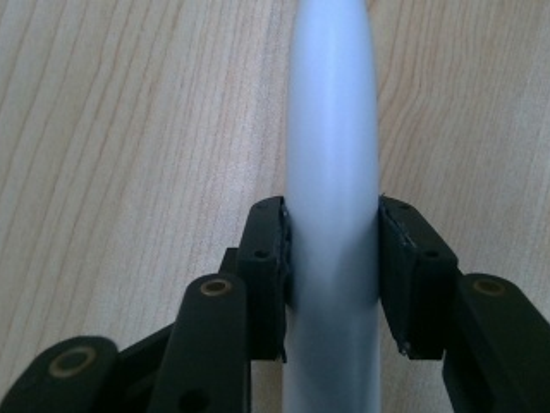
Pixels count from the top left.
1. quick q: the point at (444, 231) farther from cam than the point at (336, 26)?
Yes
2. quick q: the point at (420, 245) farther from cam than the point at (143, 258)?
No
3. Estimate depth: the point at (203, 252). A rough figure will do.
11 cm
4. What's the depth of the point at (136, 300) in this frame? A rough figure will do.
11 cm
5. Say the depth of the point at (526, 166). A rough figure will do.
11 cm
